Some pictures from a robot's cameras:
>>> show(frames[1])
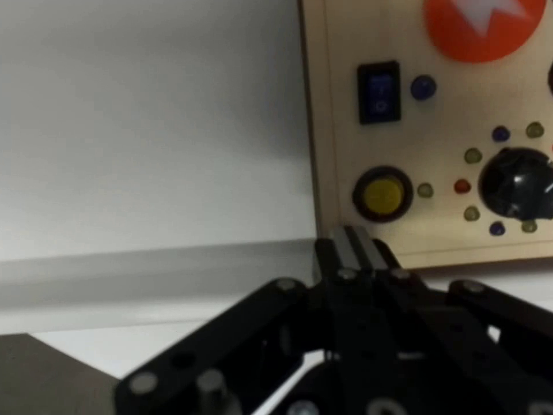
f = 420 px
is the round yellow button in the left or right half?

right

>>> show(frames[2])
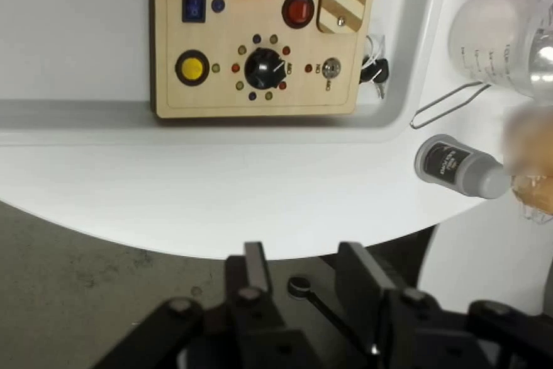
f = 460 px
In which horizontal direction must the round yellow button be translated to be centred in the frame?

right

